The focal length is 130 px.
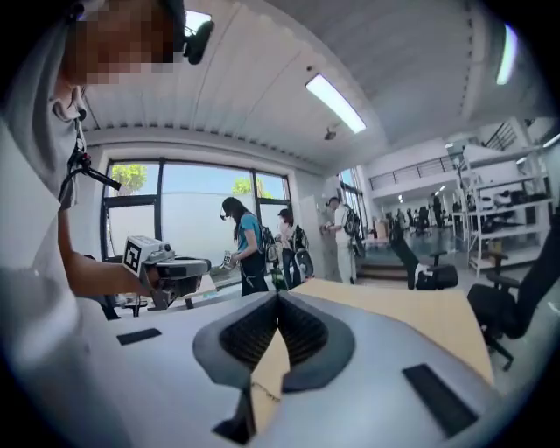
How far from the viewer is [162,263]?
20.2 cm

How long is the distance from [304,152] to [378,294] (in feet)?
9.751

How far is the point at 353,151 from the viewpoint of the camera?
2719 millimetres

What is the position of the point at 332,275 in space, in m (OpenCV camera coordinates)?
(1.182, 1.103, 2.698)

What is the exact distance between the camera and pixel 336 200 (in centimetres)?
239.0

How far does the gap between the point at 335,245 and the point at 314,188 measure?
1.553 m

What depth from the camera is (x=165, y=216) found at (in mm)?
1689

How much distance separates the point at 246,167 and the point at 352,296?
8.914 ft

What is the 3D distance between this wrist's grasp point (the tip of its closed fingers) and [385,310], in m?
0.703

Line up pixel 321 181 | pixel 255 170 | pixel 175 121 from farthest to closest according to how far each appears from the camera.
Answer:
1. pixel 321 181
2. pixel 255 170
3. pixel 175 121

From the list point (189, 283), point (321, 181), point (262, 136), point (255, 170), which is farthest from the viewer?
point (321, 181)

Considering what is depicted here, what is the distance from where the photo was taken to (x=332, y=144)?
2486 millimetres

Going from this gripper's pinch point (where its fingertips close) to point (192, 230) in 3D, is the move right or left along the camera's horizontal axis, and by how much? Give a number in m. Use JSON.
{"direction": "left", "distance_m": 1.387}

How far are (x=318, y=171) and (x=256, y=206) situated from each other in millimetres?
1998

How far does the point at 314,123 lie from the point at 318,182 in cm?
177.1

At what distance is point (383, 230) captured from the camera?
17.554 ft

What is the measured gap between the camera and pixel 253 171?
2642 millimetres

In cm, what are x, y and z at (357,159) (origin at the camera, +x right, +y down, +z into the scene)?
(190.3, -157.8, 272.1)

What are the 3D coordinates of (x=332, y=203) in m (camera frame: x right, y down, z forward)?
(1.030, -0.417, 2.418)

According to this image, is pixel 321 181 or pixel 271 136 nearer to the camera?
pixel 271 136

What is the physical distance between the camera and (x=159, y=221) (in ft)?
5.229

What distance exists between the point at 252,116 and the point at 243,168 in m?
1.072

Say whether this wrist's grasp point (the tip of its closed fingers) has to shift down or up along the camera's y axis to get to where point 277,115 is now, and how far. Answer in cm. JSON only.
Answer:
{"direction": "up", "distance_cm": 170.5}

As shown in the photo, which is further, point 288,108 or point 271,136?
point 271,136

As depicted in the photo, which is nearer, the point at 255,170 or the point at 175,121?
the point at 175,121

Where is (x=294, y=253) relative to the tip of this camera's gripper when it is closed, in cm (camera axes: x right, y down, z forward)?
(29.4, 45.1, 222.0)

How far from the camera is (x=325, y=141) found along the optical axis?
2374 millimetres
